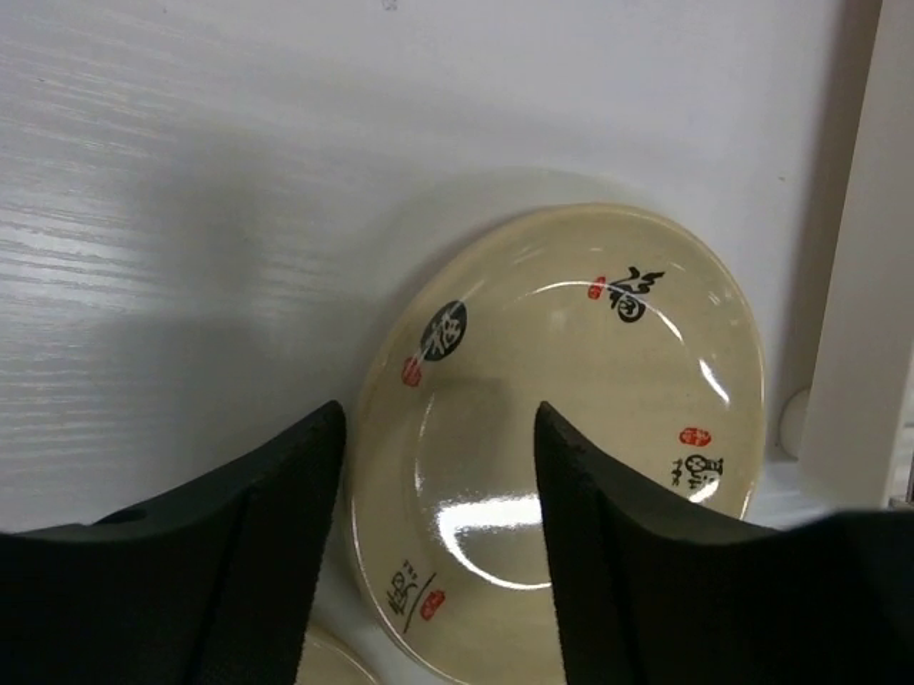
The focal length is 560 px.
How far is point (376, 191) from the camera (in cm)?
14.3
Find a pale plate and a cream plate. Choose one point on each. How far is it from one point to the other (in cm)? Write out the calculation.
Pale plate: at (329, 662), depth: about 14.3 cm
Cream plate: at (594, 310), depth: about 17.3 cm
Difference in the image plane: about 11.9 cm
Depth difference = 17.3 - 14.3 = 3.0 cm
Distance = sqrt(difference in the image plane^2 + depth difference^2) = sqrt(11.9^2 + 3.0^2) = 12.3 cm
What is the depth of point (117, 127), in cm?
11.8
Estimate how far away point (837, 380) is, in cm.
20.1
